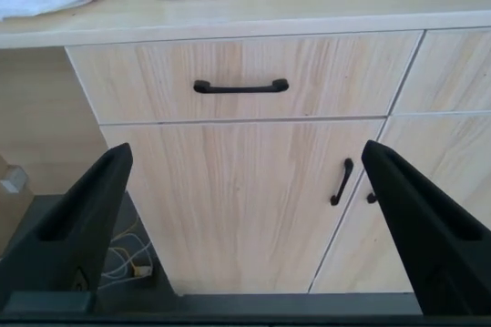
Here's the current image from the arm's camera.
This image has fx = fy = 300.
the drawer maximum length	45.9 cm
